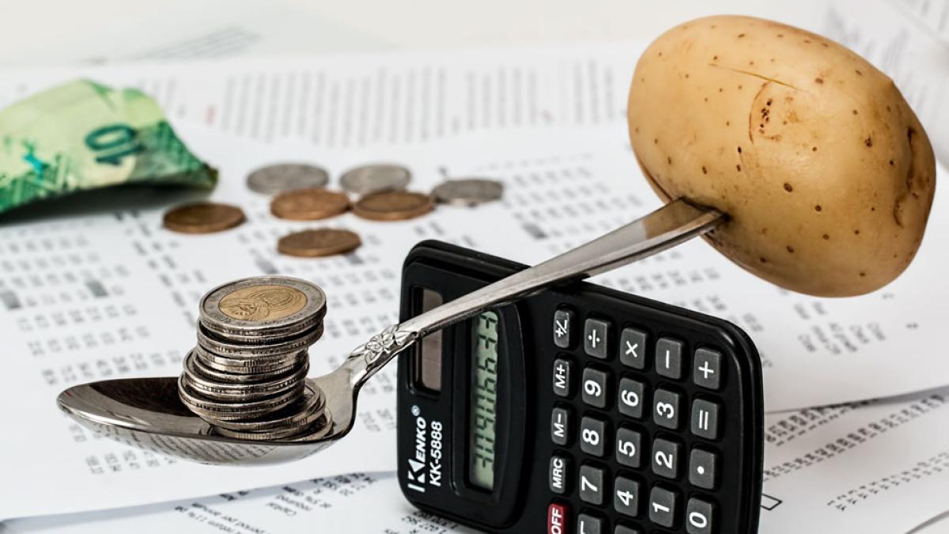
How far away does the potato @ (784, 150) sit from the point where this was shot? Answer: Its depth is about 430 millimeters.
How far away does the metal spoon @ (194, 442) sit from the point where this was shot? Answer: Its depth is about 416 millimeters.
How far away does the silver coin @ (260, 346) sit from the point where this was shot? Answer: Its depth is about 411 millimeters.
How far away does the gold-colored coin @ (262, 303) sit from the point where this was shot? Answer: Its depth is about 419 millimeters.
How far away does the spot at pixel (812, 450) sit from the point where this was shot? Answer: Its depth is about 481 millimeters.
